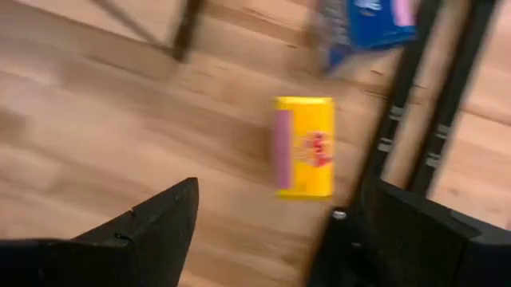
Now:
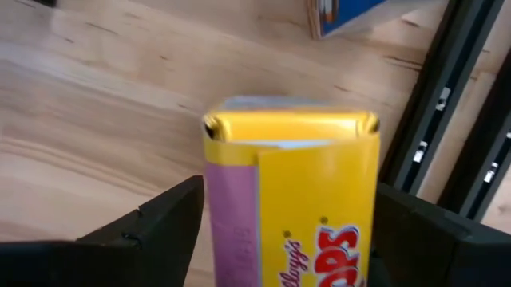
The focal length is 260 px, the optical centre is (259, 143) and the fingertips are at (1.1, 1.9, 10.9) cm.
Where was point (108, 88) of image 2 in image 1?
[204, 105]
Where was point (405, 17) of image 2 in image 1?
[373, 69]
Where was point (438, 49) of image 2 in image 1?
[394, 86]
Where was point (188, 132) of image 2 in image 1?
[246, 131]
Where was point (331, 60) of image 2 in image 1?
[331, 92]
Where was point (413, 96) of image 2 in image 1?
[381, 113]
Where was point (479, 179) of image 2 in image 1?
[424, 163]
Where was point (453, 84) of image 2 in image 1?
[401, 105]
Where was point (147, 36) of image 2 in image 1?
[229, 78]
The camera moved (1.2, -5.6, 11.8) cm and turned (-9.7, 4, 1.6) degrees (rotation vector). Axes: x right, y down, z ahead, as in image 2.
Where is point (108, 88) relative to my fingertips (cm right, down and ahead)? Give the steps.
Match in image 1: (204, 105)
Lens distortion: small
With the camera's turn undone = (204, 105) rotated by (9.7, -4, -1.6) degrees = (180, 59)
Shift in x = 180 - 108 = 72 px
Pixels from centre = 180 - 259 = -79 px
Depth = (focal length * move right - pixels from centre * move ahead) / shift = (260 * 1.2 - (-79) * 11.8) / 72 = (312 - (-932.2)) / 72 = 1244.2 / 72 = 17.3 cm
Right of the camera = (x - centre x) * depth / focal length = (108 - 259) * 17.3 / 260 = -10.0 cm
Down from the camera = (y - centre y) * depth / focal length = (88 - 143) * 17.3 / 260 = -3.7 cm
Offset = (right, down, depth) - fingertips = (-10.0, -3.7, 17.3) - (1.1, 1.9, 10.9) = (-11.1, -5.6, 6.4) cm
Between the fingers? no
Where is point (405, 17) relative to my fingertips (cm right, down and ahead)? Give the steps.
Match in image 1: (373, 69)
Lens distortion: small
With the camera's turn undone = (373, 69) rotated by (9.7, -4, -1.6) degrees = (356, 18)
Shift in x = 356 - 405 = -49 px
Pixels from centre = 356 - 259 = 97 px
Depth = (focal length * move right - pixels from centre * move ahead) / shift = (260 * 1.2 - 97 * 11.8) / (-49) = (312 - 1144.6) / (-49) = -832.6 / (-49) = 17.0 cm
Right of the camera: about 9.7 cm
Down from the camera: about -8.4 cm
Offset = (right, down, depth) - fingertips = (9.7, -8.4, 17.0) - (1.1, 1.9, 10.9) = (8.6, -10.3, 6.1) cm
Between the fingers? no
